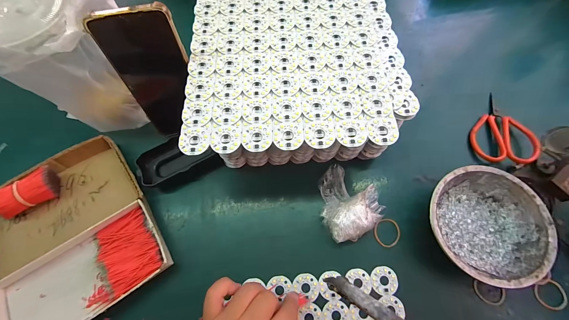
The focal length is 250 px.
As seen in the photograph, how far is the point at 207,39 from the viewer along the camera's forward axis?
0.297m

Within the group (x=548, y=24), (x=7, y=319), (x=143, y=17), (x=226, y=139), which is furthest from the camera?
(x=143, y=17)

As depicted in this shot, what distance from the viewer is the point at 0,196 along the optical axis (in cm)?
32.0

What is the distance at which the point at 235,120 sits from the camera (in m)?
0.257

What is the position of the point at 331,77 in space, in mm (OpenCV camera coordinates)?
(51, -90, 274)

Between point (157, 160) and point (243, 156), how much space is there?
0.430ft

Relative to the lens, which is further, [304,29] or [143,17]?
[143,17]

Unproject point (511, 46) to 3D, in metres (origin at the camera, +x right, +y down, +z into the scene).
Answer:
(0.453, -0.228, 0.505)

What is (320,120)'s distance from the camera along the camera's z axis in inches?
10.04

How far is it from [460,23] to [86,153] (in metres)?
0.683

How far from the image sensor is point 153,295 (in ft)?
1.001

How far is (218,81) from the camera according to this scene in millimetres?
274

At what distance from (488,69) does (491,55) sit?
0.093 feet

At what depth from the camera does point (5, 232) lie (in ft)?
1.081

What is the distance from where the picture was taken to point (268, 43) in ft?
0.959

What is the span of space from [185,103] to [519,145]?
0.449 meters

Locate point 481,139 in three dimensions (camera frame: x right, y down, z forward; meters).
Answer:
(0.291, -0.031, 0.373)

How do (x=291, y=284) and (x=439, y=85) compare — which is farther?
(x=439, y=85)

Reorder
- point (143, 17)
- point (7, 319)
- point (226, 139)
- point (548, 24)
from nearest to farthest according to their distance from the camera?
1. point (226, 139)
2. point (7, 319)
3. point (548, 24)
4. point (143, 17)

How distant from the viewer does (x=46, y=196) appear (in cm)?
33.4

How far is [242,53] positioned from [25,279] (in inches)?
14.95

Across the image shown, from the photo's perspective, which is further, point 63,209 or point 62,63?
point 63,209

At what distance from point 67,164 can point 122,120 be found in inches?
3.96
